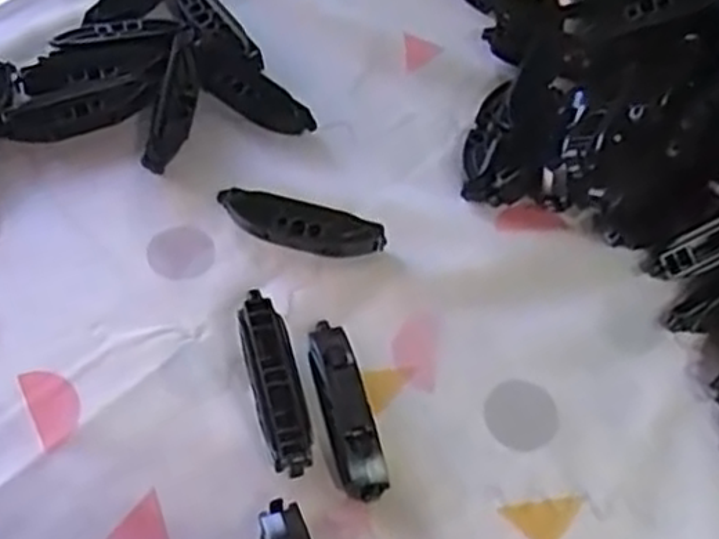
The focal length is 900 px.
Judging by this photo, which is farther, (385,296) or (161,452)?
(385,296)

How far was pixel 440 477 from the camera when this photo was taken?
39.1 cm

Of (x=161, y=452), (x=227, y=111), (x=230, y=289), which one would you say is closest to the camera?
(x=161, y=452)

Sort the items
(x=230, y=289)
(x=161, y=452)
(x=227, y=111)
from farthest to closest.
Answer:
(x=227, y=111), (x=230, y=289), (x=161, y=452)

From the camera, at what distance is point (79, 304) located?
15.98 inches

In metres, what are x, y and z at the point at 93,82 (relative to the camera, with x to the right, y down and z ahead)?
(-0.136, -0.096, 0.452)

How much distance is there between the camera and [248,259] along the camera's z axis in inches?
16.88

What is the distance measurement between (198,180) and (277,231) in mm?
51

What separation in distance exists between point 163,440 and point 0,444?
6.7cm

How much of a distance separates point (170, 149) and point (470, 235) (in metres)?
0.155

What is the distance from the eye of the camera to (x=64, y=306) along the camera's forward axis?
1.330 feet

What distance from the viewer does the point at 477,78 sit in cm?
49.6

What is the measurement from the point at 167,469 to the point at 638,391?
0.211m

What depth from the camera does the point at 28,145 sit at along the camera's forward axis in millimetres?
450

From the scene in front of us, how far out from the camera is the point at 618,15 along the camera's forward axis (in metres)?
0.499

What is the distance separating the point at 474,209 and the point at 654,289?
93 millimetres

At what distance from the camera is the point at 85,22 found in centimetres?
47.7

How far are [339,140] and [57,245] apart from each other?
0.502 ft

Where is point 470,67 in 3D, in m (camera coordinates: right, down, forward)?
(0.061, -0.112, 0.499)

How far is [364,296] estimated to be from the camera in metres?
0.426

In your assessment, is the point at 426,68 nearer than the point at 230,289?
No

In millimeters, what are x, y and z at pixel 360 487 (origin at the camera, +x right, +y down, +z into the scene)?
(0, 89, 375)

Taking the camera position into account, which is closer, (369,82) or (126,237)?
(126,237)
